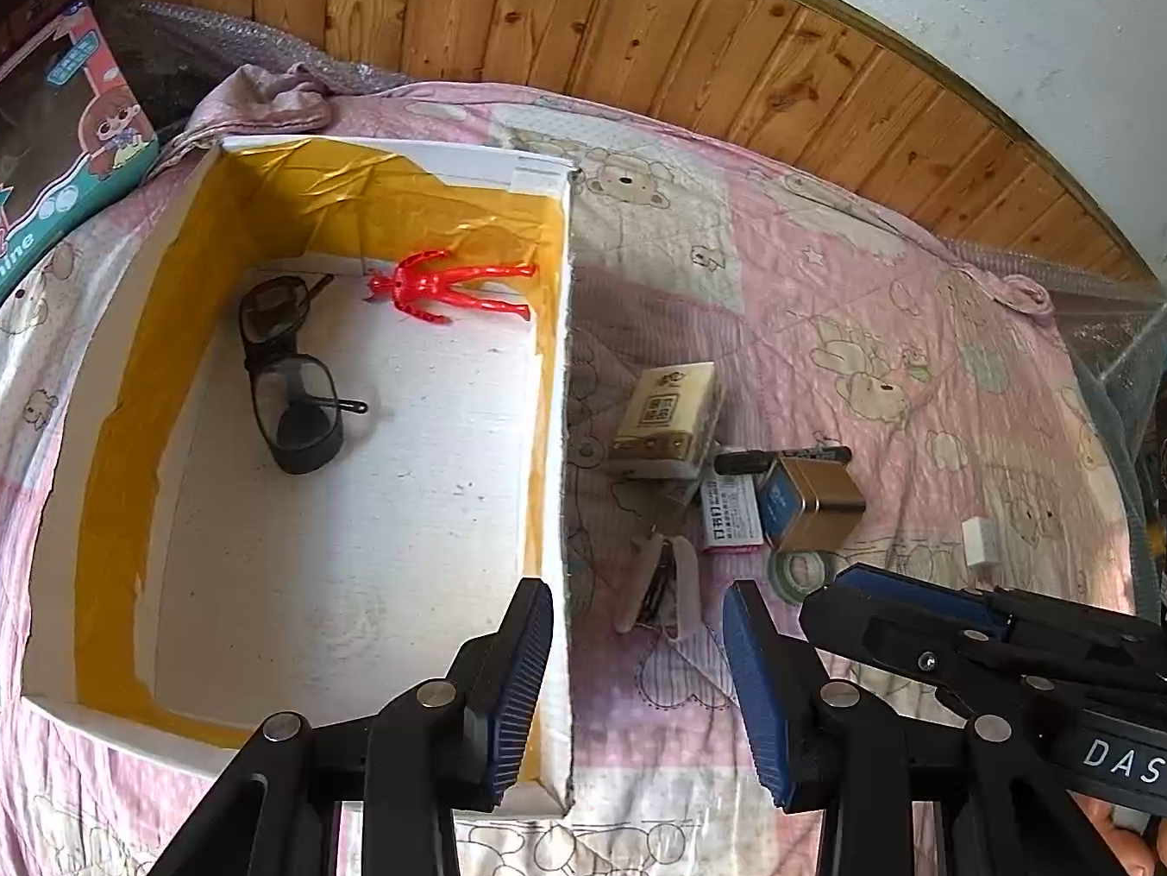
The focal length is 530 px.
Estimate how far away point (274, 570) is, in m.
0.239
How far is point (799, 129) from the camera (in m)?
0.493
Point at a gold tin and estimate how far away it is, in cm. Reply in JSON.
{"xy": [810, 501], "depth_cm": 30.1}
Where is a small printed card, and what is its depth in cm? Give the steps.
Pixel: (730, 523)
Edge pixels: (728, 474), (734, 548)
Span in pixels = sqrt((734 - 728)^2 + (548 - 474)^2) = 74 px
Real span ≈ 4.8 cm
Depth = focal length * real span / span in pixels = 530 * 4.8 / 74 = 34.4 cm
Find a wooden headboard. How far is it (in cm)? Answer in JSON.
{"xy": [637, 18], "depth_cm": 38.1}
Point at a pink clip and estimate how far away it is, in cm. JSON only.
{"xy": [658, 583], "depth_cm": 28.6}
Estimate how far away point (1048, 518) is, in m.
0.481
